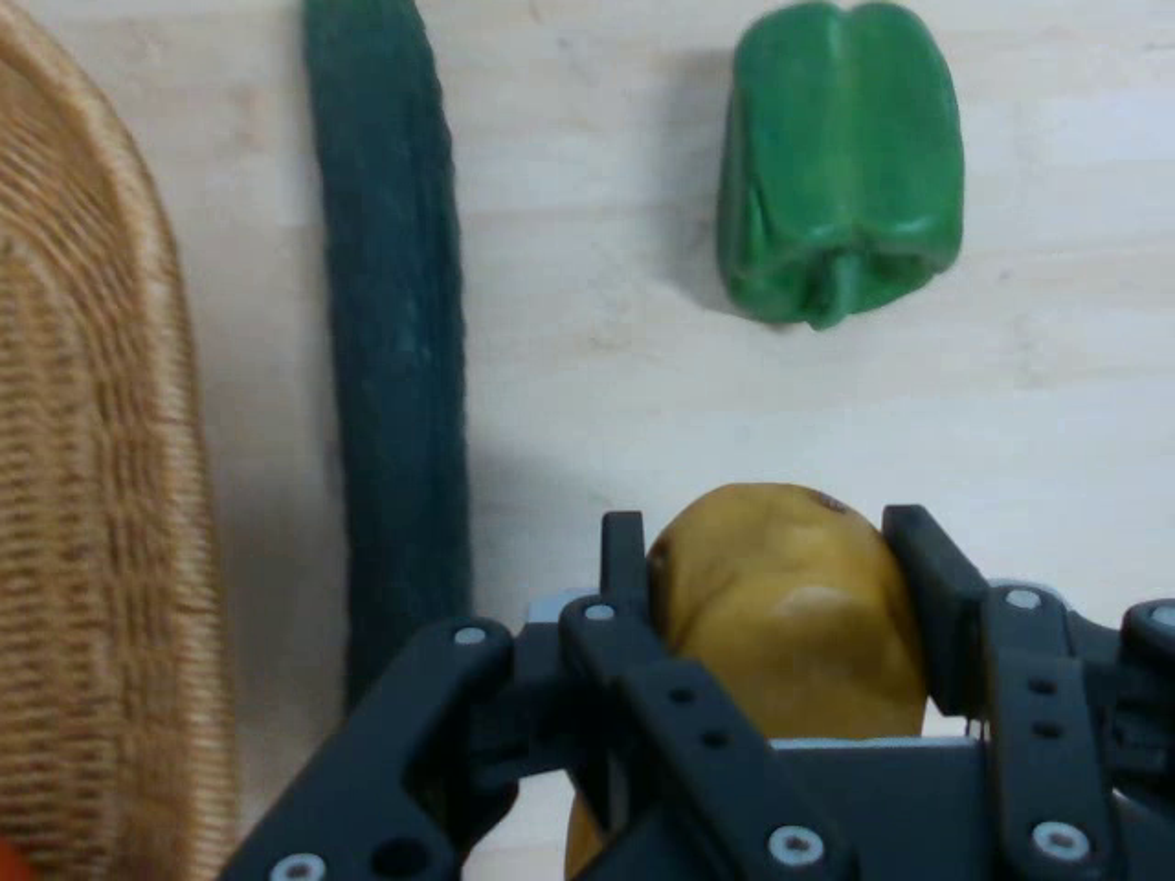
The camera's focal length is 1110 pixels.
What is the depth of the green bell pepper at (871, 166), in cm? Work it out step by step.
Real span ≈ 6.4 cm
Endpoints: (722, 162), (964, 169)
Span in pixels = √((964 - 722)² + (169 - 162)²) = 242 px
Depth = focal length · real span / span in pixels = 1110 · 6.4 / 242 = 29.4 cm
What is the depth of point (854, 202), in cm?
28.4
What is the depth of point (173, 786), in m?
0.292
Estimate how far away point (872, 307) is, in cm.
33.2
